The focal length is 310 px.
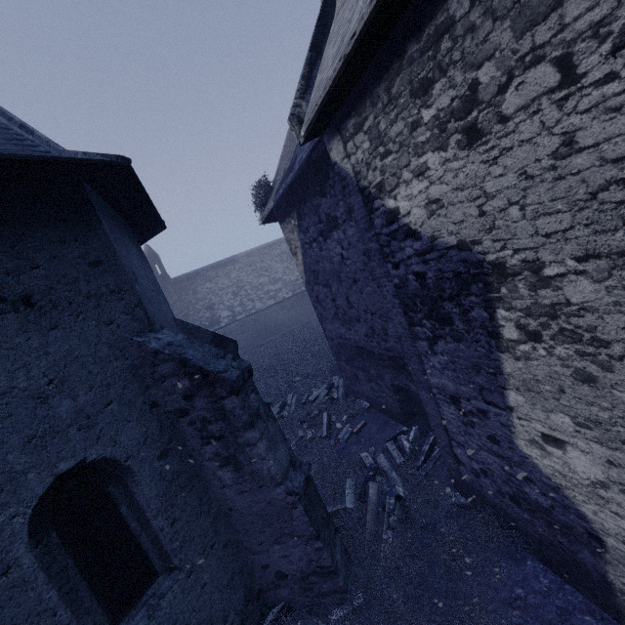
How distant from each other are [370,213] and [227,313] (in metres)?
26.4

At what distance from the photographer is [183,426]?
4.36 m

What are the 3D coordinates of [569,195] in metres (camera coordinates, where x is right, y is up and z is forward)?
(1.88, 0.85, 2.29)

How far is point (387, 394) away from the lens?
8.73 meters

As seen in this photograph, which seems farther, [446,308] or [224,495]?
[224,495]

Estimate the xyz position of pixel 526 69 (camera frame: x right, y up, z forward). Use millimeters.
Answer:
(1511, 1711, 2203)

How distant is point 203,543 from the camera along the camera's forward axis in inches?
171

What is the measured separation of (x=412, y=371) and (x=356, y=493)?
9.88 ft

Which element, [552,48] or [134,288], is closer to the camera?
[552,48]

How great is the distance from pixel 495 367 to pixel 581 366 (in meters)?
0.96

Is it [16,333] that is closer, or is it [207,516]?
[16,333]

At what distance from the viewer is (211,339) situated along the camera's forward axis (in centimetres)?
731

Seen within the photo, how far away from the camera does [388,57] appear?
10.5 feet

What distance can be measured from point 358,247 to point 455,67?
4.08 m

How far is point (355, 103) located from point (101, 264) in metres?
3.90

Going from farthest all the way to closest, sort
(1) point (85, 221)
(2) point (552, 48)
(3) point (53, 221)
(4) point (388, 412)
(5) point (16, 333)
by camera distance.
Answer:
(4) point (388, 412) > (1) point (85, 221) > (3) point (53, 221) > (5) point (16, 333) > (2) point (552, 48)

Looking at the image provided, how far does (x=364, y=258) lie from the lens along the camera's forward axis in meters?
6.64

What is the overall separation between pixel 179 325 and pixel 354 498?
5204 millimetres

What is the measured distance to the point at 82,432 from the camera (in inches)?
140

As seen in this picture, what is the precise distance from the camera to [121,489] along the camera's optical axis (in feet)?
12.7

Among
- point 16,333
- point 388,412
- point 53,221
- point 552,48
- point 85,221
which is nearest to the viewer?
point 552,48

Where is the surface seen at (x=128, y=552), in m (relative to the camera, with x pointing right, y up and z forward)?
(-2.19, -2.85, 3.72)

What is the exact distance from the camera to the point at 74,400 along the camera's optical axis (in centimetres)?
357
